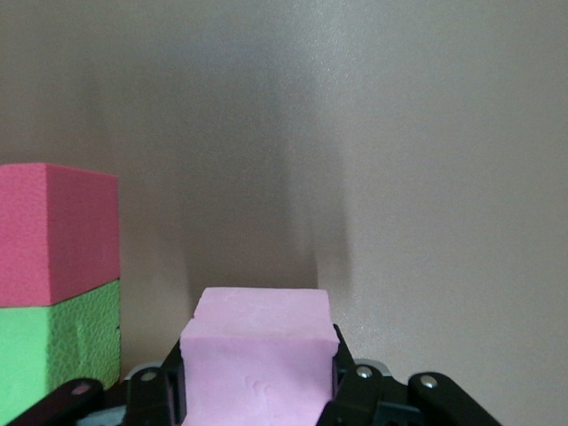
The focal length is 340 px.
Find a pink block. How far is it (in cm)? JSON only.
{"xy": [58, 210], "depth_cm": 14.6}
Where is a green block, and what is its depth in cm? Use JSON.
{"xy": [66, 341], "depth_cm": 15.1}
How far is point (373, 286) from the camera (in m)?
0.195
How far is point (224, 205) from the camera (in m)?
0.197
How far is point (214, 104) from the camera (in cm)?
19.7
